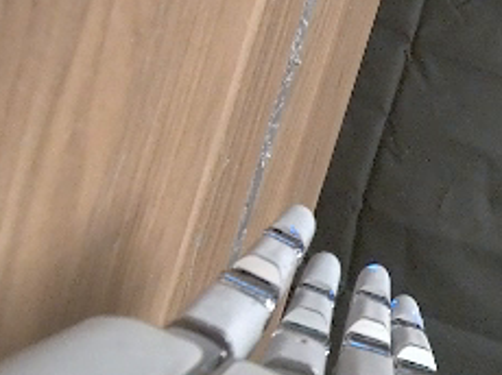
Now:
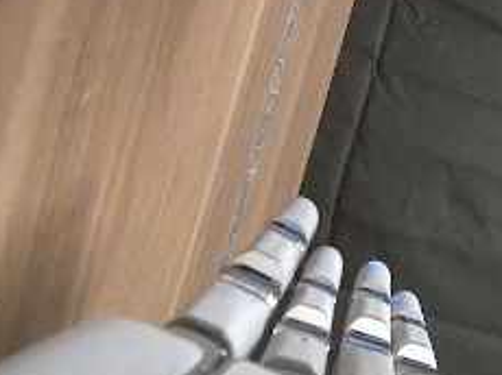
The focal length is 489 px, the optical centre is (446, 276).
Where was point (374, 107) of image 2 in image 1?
[407, 94]
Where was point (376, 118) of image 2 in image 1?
[409, 106]
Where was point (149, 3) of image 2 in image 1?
out of view
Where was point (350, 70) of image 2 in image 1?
[382, 52]
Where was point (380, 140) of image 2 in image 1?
[413, 130]
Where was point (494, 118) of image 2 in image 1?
out of view
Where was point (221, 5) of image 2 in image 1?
out of view
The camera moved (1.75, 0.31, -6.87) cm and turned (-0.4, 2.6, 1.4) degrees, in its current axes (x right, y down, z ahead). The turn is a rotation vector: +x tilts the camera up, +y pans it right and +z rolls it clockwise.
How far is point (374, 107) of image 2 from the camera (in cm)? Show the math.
Same point in image 1: (407, 94)
Lens distortion: small, but non-square pixels can throw off triangulation
Depth ~ 65.5 cm
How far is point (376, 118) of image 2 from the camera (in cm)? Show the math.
Same point in image 1: (409, 106)
Lens distortion: small, but non-square pixels can throw off triangulation
Depth ~ 65.6 cm
